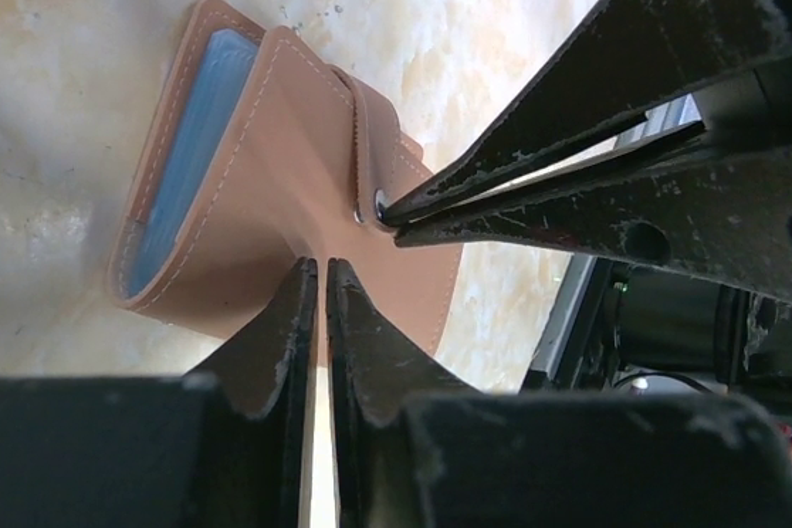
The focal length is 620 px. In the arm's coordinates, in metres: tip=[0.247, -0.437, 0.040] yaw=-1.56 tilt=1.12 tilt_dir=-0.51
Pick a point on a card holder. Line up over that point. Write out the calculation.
Card holder: at (237, 210)
Spot straight below the gripper: (248, 265)
Offset right in the image ≈ -0.023 m
Offset up in the image ≈ 0.015 m
Image right, in the arm's axes = (cos(yaw), sin(yaw)) = (cos(-1.56), sin(-1.56)) = (0.011, -1.000)
Image up, in the arm's axes = (-sin(yaw), cos(yaw)) = (1.000, 0.011)
Move = offset right × image right + offset up × image up = -0.023 × (0.011, -1.000) + 0.015 × (1.000, 0.011) = (0.015, 0.023) m
New position = tip + move = (0.247, -0.437) + (0.015, 0.023) = (0.262, -0.414) m
Distance to move = √(0.015² + 0.023²) = 0.027 m
Already lined up (within 0.02 m)? 0.027 ≥ 0.02, so no
